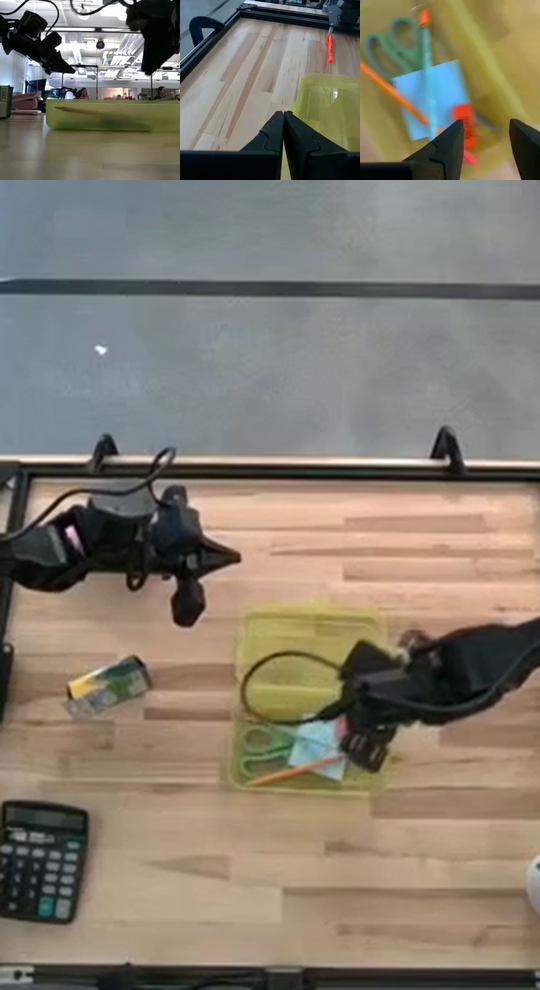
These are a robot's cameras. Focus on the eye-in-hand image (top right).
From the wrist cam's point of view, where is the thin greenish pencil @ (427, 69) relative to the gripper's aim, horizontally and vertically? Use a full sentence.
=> Lining the jaws up with the thin greenish pencil @ (427, 69) requires a translation of 6.3 centimeters left and 1.5 centimeters up.
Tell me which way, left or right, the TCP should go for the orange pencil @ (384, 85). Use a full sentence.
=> To line up with the orange pencil @ (384, 85), the gripper must shift left.
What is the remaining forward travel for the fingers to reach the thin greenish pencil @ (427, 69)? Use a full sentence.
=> In the pointing direction, the distance still to close between the jaws and the thin greenish pencil @ (427, 69) is 10.1 centimeters.
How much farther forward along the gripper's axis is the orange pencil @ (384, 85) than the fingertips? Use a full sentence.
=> Depth-wise, along the approach, the orange pencil @ (384, 85) lies in front of the fingers by 9.9 centimeters.
